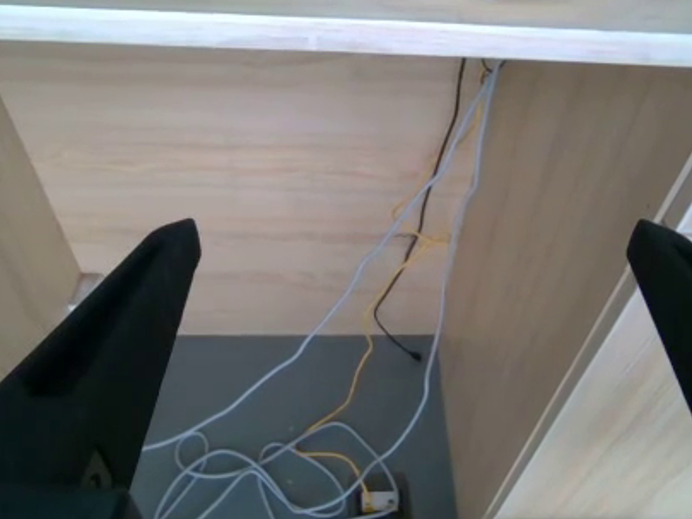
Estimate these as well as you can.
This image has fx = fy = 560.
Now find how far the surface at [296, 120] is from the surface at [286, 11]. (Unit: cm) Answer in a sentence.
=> distance from the surface at [286, 11] to the surface at [296, 120] is roughly 63.3 centimetres
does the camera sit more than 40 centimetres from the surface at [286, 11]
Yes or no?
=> No
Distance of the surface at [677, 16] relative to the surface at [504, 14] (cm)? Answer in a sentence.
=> Measured in 3D, the distance from the surface at [504, 14] to the surface at [677, 16] is 10.2 centimetres.
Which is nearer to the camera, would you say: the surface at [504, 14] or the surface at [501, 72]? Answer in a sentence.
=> Between the surface at [501, 72] and the surface at [504, 14], the nearer to the camera turns out to be the surface at [504, 14].
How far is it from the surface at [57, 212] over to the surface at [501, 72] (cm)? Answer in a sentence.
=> The surface at [57, 212] and the surface at [501, 72] are 81.6 centimetres apart.
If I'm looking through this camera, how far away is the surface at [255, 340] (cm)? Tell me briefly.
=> The camera depth at the surface at [255, 340] is 130.9 centimetres.
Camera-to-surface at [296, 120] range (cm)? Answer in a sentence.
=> The range from the camera to the surface at [296, 120] is 91.6 centimetres.
